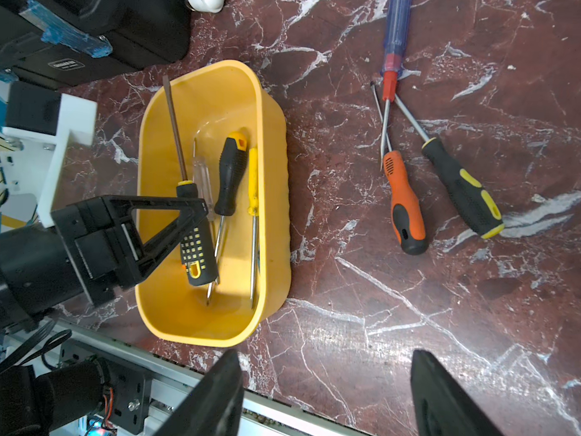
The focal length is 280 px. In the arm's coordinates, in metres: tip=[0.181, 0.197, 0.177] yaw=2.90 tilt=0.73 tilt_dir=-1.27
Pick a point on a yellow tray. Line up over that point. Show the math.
Yellow tray: at (223, 102)
Going straight down, the gripper lands at: (406, 296)
Error right in the picture ≈ -0.196 m
Error up in the picture ≈ 0.193 m
Picture right, in the arm's axes = (cos(yaw), sin(yaw)) = (cos(2.90), sin(2.90)) = (-0.971, 0.239)
Picture up, in the arm's axes = (-sin(yaw), cos(yaw)) = (-0.239, -0.971)
Move = error right × picture right + error up × picture up = -0.196 × (-0.971, 0.239) + 0.193 × (-0.239, -0.971) = (0.144, -0.234) m
Goal = tip + move = (0.181, 0.197) + (0.144, -0.234) = (0.325, -0.037) m
Length of the move = √(0.144² + (-0.234)²) = 0.275 m
Already lined up (within 0.02 m)? 0.275 ≥ 0.02, so no
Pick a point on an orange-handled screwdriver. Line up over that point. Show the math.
Orange-handled screwdriver: at (405, 205)
Going straight down, the gripper lands at: (406, 296)
Error right in the picture ≈ 0.005 m
Error up in the picture ≈ 0.070 m
Picture right, in the arm's axes = (cos(yaw), sin(yaw)) = (cos(2.90), sin(2.90)) = (-0.971, 0.239)
Picture up, in the arm's axes = (-sin(yaw), cos(yaw)) = (-0.239, -0.971)
Move = error right × picture right + error up × picture up = 0.005 × (-0.971, 0.239) + 0.070 × (-0.239, -0.971) = (-0.022, -0.067) m
Goal = tip + move = (0.181, 0.197) + (-0.022, -0.067) = (0.159, 0.130) m
Length of the move = √((-0.022)² + (-0.067)²) = 0.071 m
Already lined up (within 0.02 m)? 0.071 ≥ 0.02, so no
